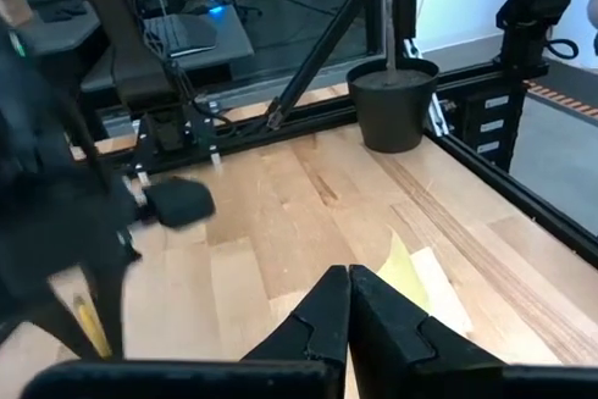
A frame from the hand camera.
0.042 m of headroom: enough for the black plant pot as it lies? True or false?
false

